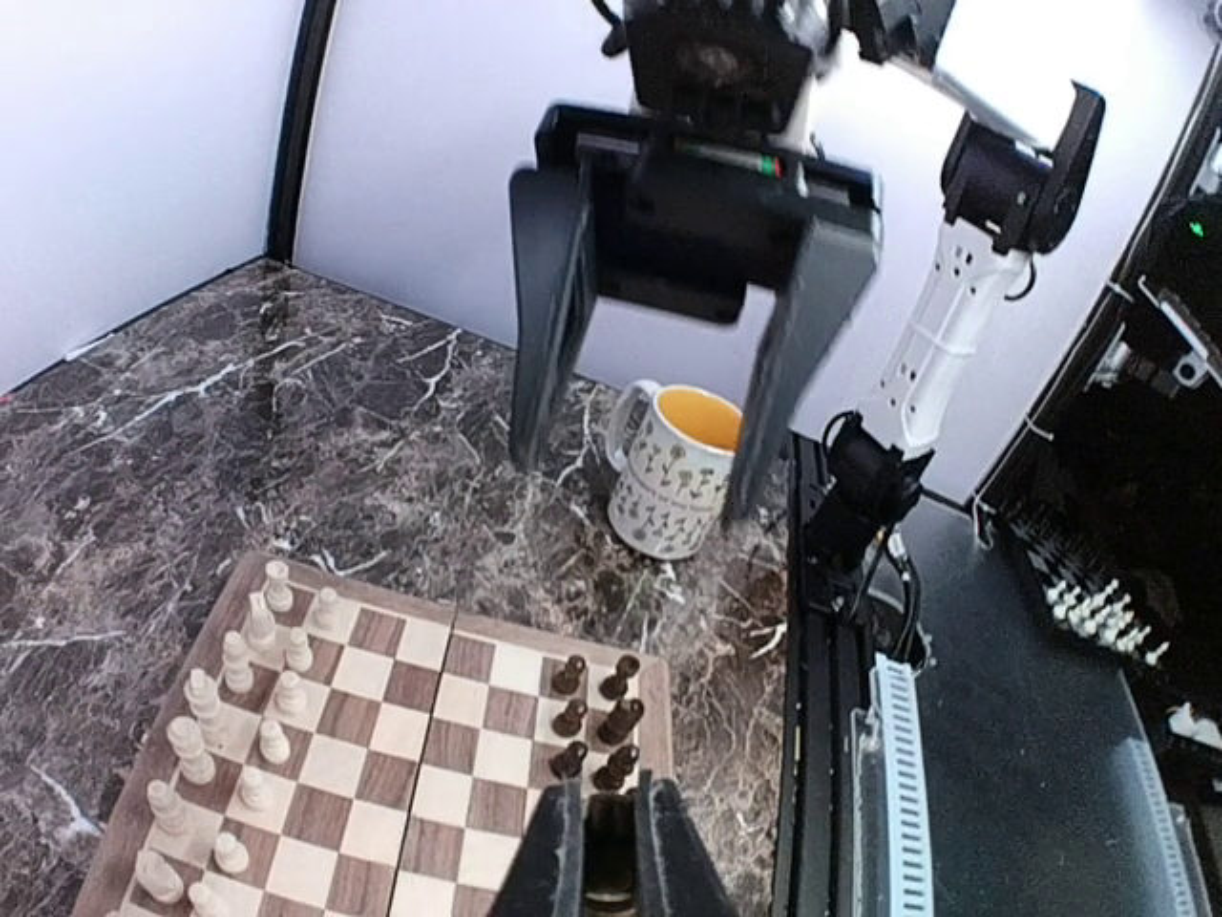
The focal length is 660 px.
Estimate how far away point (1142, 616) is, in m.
0.655
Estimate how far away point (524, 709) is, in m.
0.359
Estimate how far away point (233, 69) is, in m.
0.572
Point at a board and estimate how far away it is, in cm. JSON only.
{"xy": [480, 726], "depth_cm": 34.0}
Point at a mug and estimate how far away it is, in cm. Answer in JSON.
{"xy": [678, 465], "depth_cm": 47.8}
